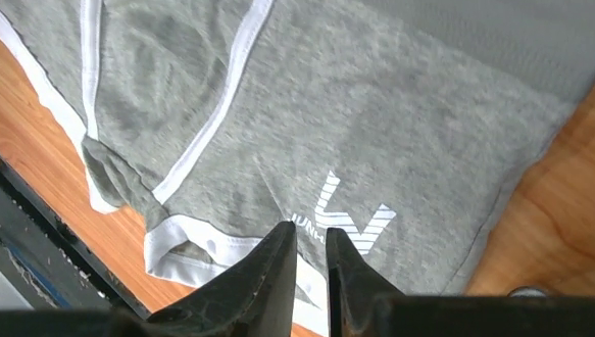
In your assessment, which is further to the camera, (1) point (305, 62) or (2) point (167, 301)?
(2) point (167, 301)

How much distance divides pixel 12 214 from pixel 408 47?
0.40 meters

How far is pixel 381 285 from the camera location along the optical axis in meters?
0.09

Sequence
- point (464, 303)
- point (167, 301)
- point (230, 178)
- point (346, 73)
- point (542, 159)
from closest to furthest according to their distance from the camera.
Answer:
point (464, 303) < point (542, 159) < point (346, 73) < point (230, 178) < point (167, 301)

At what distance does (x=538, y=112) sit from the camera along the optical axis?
13.5cm

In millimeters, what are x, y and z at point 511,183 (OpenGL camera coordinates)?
(78, -5, -153)

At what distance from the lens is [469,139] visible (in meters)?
0.15

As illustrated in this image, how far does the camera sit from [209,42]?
0.21 metres

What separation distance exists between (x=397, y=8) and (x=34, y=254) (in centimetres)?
40.5

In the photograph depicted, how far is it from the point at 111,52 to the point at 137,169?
0.07m

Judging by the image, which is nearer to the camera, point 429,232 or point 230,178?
point 429,232

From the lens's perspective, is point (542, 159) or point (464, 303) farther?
point (542, 159)

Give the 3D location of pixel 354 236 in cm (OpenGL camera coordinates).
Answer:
(2.7, -3.1, -20.0)

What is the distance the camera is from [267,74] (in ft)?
0.65

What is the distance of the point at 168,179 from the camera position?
0.25m

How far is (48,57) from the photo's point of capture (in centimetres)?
28.4

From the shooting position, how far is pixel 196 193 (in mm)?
241

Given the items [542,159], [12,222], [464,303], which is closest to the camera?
[464,303]

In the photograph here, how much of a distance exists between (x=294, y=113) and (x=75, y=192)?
0.734ft

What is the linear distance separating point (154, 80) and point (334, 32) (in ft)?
0.38

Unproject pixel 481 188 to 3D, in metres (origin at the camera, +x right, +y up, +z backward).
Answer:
(0.069, -0.007, -0.160)

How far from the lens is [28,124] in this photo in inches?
13.47

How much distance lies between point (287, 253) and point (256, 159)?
9.3cm
